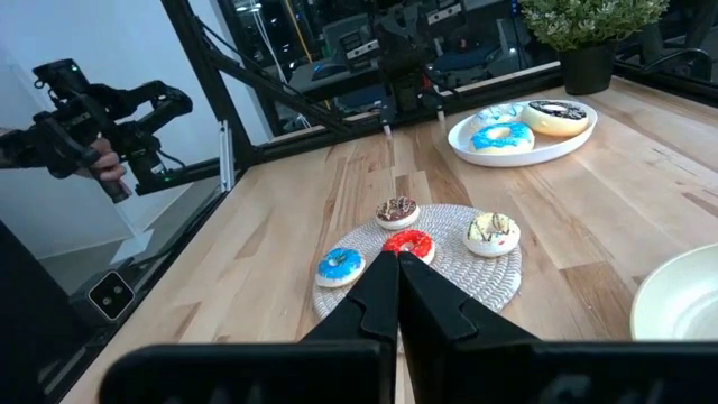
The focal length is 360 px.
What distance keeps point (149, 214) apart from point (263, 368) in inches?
132.20

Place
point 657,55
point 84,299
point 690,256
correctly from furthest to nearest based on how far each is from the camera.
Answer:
point 657,55
point 84,299
point 690,256

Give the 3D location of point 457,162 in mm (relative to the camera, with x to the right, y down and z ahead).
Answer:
(129, -59, 516)

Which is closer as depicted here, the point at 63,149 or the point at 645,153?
the point at 645,153

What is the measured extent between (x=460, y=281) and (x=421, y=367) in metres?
0.238

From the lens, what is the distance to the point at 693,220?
288 millimetres

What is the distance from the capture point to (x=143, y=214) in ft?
9.377

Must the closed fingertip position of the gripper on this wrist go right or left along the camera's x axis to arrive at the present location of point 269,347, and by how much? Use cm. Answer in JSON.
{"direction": "left", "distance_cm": 2.0}

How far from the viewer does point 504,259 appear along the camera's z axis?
309mm

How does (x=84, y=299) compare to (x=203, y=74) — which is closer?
(x=84, y=299)

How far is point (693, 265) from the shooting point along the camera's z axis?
0.230 meters

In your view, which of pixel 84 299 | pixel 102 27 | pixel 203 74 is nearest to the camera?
pixel 84 299

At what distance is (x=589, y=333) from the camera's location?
0.233 metres

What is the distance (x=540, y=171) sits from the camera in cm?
43.0

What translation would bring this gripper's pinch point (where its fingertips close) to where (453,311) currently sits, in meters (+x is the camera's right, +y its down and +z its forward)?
(0.006, 0.002, -0.041)

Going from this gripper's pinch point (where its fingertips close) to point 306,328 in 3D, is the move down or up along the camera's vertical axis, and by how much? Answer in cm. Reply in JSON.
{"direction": "down", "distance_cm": 8.9}

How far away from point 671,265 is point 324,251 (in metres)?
0.303

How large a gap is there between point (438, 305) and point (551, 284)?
0.803ft

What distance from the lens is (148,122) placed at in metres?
0.829

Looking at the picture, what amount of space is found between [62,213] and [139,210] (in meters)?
0.475

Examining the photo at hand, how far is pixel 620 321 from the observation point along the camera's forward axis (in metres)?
0.235

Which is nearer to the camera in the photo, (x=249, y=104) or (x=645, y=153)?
(x=645, y=153)

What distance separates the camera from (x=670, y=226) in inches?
11.44

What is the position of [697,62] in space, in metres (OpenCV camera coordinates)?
(0.476, -0.203, 0.519)

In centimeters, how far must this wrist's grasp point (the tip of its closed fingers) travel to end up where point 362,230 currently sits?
30.8

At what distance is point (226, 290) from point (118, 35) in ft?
9.879

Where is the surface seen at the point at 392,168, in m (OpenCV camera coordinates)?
(0.041, -0.053, 0.562)
